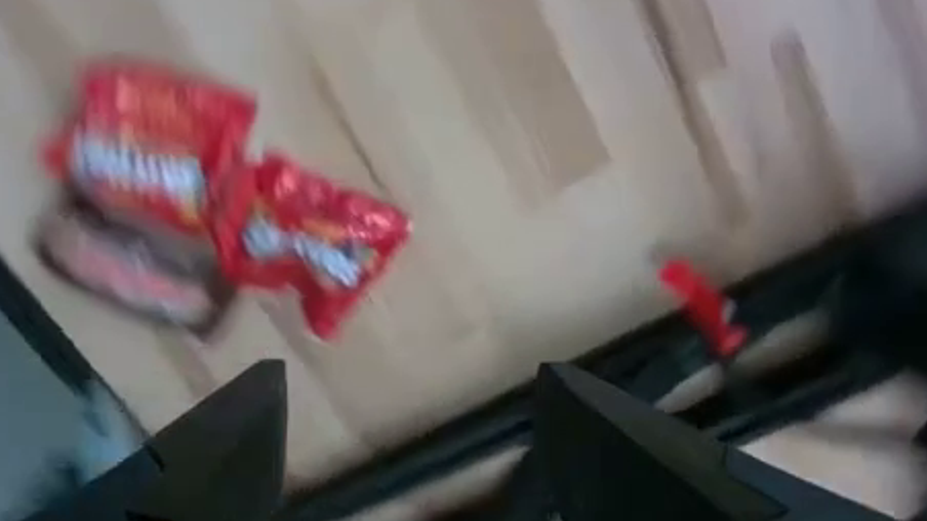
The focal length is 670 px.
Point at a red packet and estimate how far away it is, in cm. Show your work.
Location: (312, 236)
Edge pixels: (228, 189), (371, 280)
Apparent span = sqrt((371 - 228)**2 + (280 - 189)**2) = 169 px
True span ~ 7.8 cm
Distance = focal length * true span / apparent span = 670 * 7.8 / 169 = 30.9 cm
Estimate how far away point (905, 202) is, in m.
0.30
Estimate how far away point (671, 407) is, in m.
0.33
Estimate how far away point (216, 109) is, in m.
0.29
